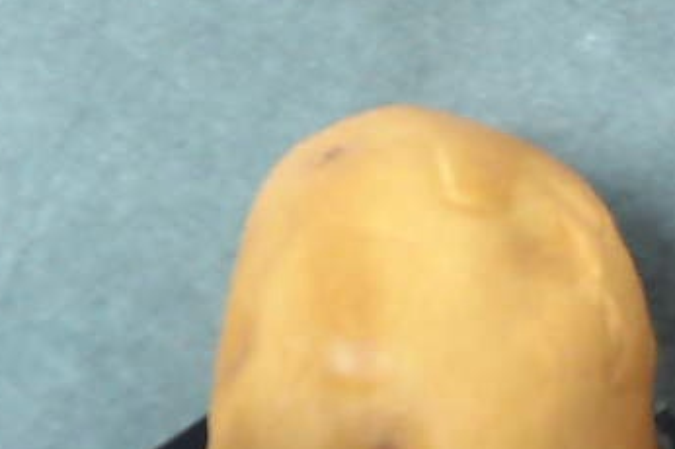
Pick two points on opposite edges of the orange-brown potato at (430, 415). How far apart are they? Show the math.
Physical span: about 5.1 cm
Endpoints: (209, 415), (652, 415)
Span in the image = 652 - 209 = 443 px
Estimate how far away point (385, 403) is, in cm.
8.5
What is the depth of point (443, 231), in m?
0.09
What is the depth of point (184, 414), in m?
0.17
